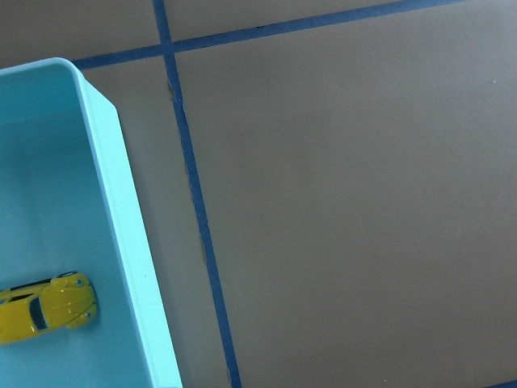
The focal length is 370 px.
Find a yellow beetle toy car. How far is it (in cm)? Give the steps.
Position in the image: (36, 307)
Edges: (38, 281), (50, 331)
Size in the image = sqrt((50 - 38)^2 + (331 - 281)^2) = 51 px
Actual size ≈ 4.8 cm
Distance = focal length * actual size / size in the image = 370 * 4.8 / 51 = 34.8 cm
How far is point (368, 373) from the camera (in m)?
0.380
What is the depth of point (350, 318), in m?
0.377
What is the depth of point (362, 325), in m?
0.377
